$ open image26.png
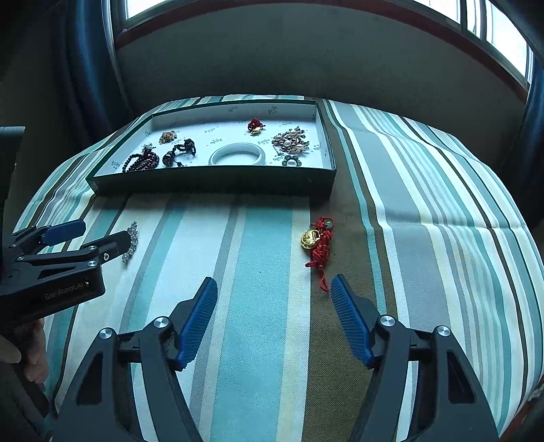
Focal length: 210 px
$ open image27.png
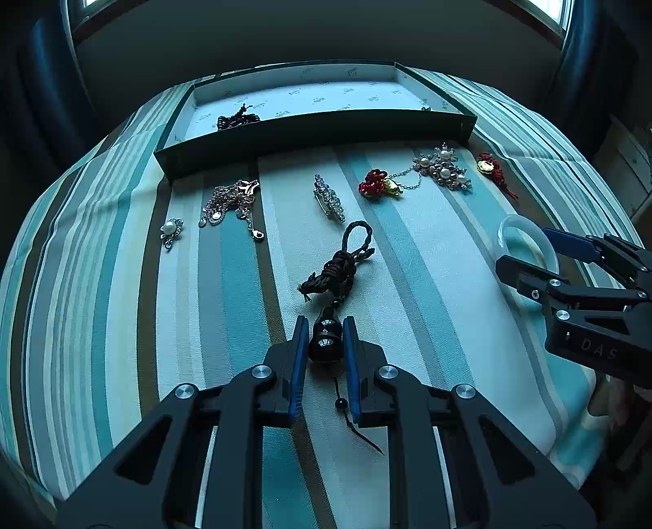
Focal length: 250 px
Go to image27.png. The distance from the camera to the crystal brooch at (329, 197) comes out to 168 millimeters.
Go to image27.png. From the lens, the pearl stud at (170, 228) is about 159 millimeters away.
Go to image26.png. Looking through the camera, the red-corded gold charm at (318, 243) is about 163 millimeters away.
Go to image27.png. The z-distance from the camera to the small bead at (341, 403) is 110 millimeters.
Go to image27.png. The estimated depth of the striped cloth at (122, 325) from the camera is 125 millimeters.
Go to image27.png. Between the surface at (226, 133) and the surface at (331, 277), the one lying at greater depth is the surface at (226, 133).
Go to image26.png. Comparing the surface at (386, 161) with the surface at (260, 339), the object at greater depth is the surface at (386, 161).
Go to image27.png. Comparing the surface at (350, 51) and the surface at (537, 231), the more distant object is the surface at (350, 51).
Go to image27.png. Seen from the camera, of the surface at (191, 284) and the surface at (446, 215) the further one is the surface at (446, 215).
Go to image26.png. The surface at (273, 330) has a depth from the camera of 130 millimeters.
